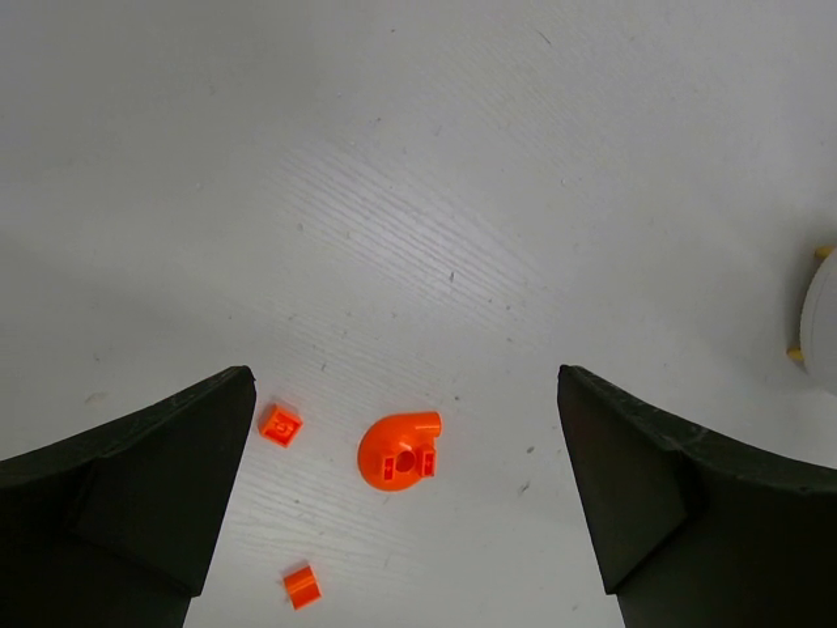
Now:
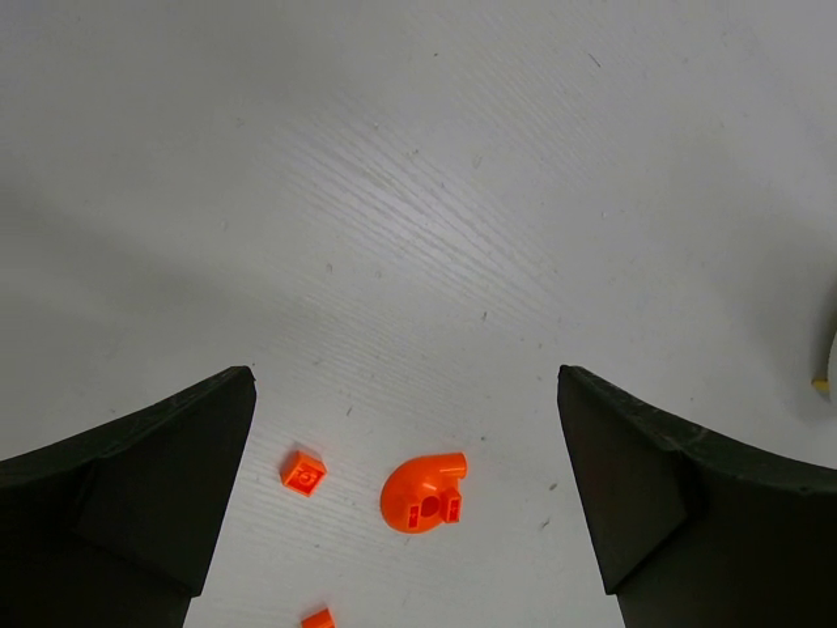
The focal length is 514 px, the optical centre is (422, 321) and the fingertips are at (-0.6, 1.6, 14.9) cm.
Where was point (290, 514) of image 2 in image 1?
[269, 467]
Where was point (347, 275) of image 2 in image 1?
[318, 235]
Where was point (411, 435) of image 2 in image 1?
[386, 391]
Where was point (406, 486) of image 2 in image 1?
[382, 441]
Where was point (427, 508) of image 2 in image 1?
[403, 463]
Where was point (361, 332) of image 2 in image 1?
[333, 290]
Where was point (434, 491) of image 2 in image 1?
[410, 446]
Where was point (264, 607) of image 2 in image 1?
[246, 563]
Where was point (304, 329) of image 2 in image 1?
[277, 287]
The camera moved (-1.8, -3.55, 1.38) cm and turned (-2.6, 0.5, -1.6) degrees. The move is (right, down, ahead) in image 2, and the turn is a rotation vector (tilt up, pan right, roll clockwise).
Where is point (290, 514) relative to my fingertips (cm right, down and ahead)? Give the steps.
In image 1: (269, 467)
Lens distortion: small
With the camera's turn undone = (269, 467) rotated by (2.6, -0.5, 1.6) degrees = (262, 438)
Disparity in y = 438 - 514 = -76 px
Pixels from centre = 438 - 321 = 117 px
Depth = (focal length · move down - pixels from centre · move ahead) / disparity = (514 · (-3.55) - 117 · 1.38) / (-76) = (-1824.7 - 161.46) / (-76) = -1986.16 / (-76) = 26.1 cm
Right of the camera = (x - centre x) · depth / focal length = (290 - 422) · 26.1 / 514 = -6.7 cm
Down from the camera = (y - centre y) · depth / focal length = (514 - 321) · 26.1 / 514 = 9.8 cm
Offset = (right, down, depth) - fingertips = (-6.7, 9.8, 26.1) - (-0.6, 1.6, 14.9) = (-6.1, 8.2, 11.2) cm
Would closing now pinch that exact spot? no
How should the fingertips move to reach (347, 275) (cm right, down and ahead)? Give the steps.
In image 1: (318, 235)
Lens distortion: small
With the camera's turn undone = (318, 235) rotated by (2.6, -0.5, 1.6) degrees = (315, 208)
Disparity in y = 208 - 275 = -67 px
Pixels from centre = 208 - 321 = -113 px
Depth = (focal length · move down - pixels from centre · move ahead) / disparity = (514 · (-3.55) - (-113) · 1.38) / (-67) = (-1824.7 - (-155.94)) / (-67) = -1668.76 / (-67) = 24.9 cm
Right of the camera = (x - centre x) · depth / focal length = (347 - 422) · 24.9 / 514 = -3.6 cm
Down from the camera = (y - centre y) · depth / focal length = (275 - 321) · 24.9 / 514 = -2.2 cm
Offset = (right, down, depth) - fingertips = (-3.6, -2.2, 24.9) - (-0.6, 1.6, 14.9) = (-3.0, -3.8, 10.0) cm
Would closing now pinch that exact spot? no
